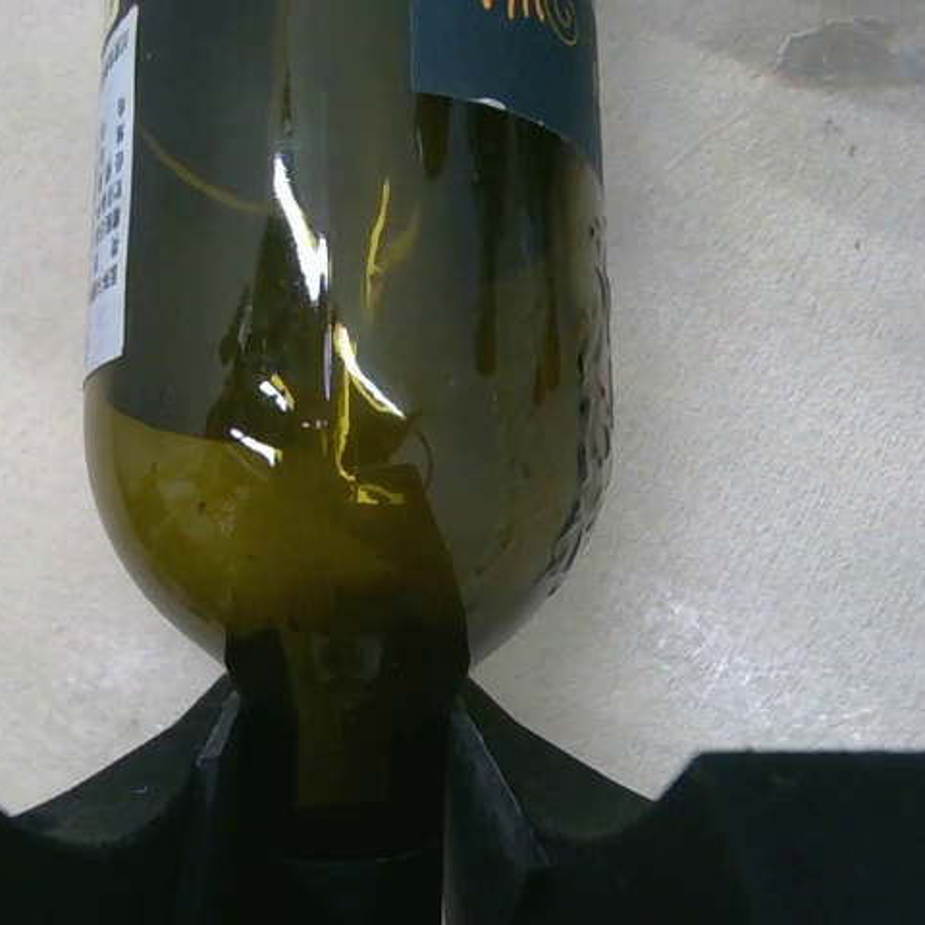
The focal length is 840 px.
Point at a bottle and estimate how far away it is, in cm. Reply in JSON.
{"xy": [347, 386], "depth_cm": 9.2}
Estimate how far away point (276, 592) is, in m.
0.097
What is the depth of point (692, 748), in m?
0.153
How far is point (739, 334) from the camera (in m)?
0.157
